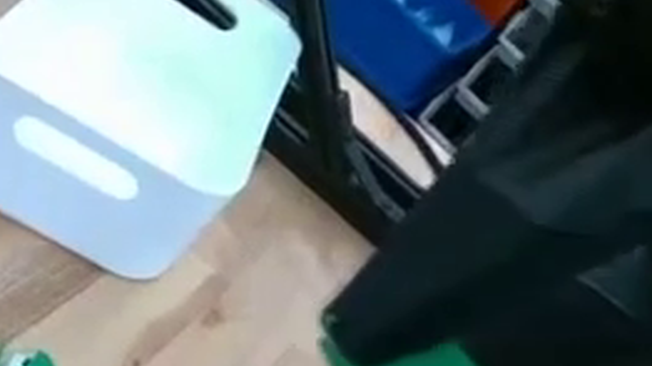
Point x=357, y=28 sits 2.162 metres from the camera.
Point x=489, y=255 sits 0.112 metres from the camera.
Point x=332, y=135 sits 0.545 metres from the camera.
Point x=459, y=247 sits 0.116 metres from the camera.
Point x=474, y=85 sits 2.181 metres from the camera.
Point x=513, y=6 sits 2.410 metres from the camera.
